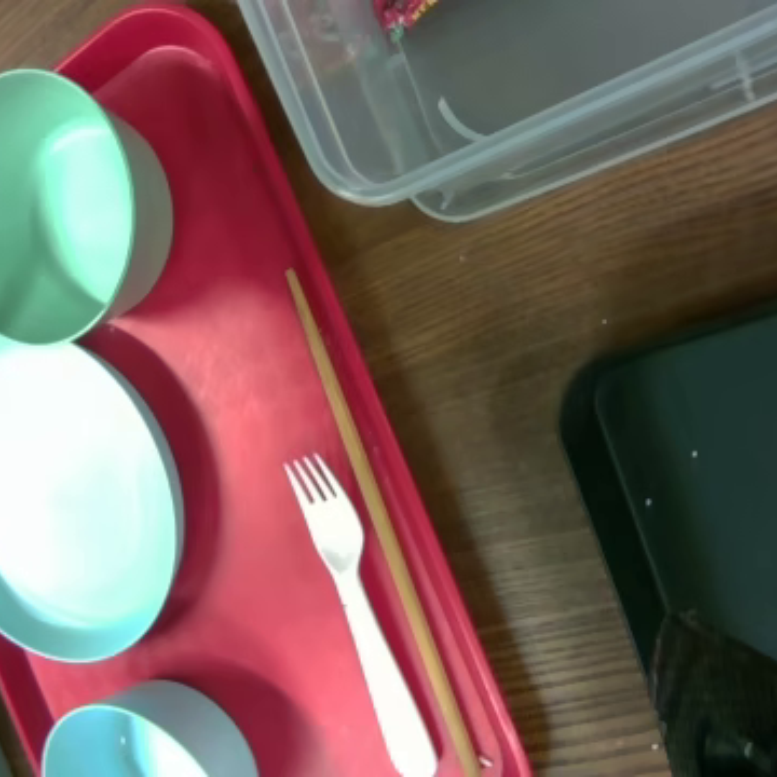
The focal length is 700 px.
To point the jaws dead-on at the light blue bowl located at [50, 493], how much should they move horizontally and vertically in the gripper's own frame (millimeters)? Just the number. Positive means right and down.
[-148, 143]

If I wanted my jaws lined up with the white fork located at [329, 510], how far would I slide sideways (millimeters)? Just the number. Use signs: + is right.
5

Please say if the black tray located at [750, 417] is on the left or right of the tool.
right

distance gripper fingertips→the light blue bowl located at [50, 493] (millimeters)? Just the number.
328

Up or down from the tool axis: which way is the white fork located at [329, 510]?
down

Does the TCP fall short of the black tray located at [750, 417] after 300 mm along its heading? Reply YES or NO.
NO.

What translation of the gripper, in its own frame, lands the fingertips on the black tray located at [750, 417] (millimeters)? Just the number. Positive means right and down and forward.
[152, 40, 147]

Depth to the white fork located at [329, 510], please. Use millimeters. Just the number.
313

